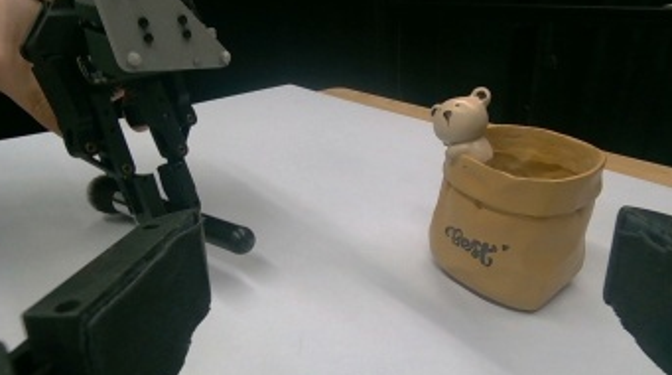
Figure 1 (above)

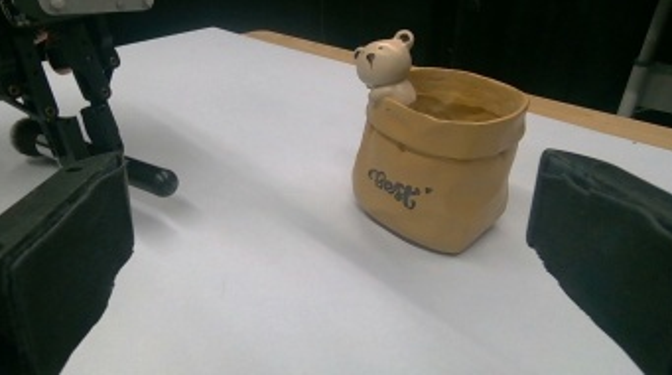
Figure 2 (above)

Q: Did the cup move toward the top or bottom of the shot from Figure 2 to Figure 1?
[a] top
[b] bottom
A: b
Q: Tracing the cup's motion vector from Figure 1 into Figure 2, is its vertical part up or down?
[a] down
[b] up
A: b
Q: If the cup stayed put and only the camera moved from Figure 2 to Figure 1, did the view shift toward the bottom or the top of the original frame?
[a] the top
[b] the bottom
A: a
